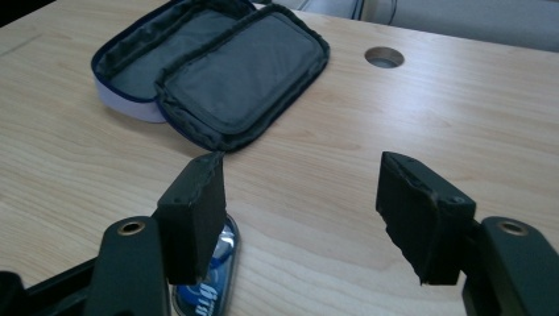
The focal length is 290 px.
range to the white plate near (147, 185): No white plate in view
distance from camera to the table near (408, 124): 29 cm
